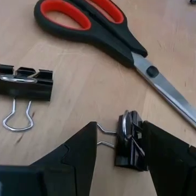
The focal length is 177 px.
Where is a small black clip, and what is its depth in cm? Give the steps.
Position in the image: (129, 142)
Edges: (131, 111), (131, 168)
Apparent span = 168 - 111 = 57 px
Real span ≈ 3.7 cm
Depth = focal length × real span / apparent span = 177 × 3.7 / 57 = 11.5 cm
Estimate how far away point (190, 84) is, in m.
0.166
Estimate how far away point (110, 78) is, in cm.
13.9
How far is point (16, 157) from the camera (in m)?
0.093
